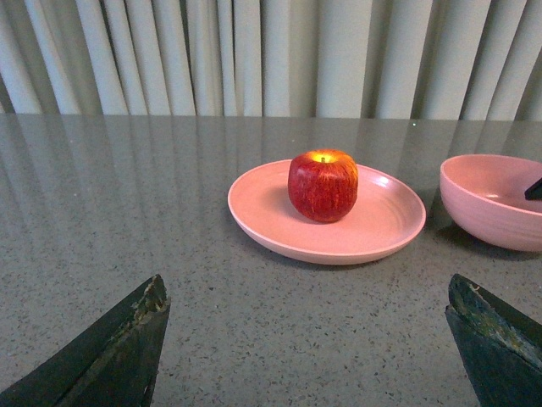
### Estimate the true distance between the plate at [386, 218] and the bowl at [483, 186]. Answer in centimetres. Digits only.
13.0

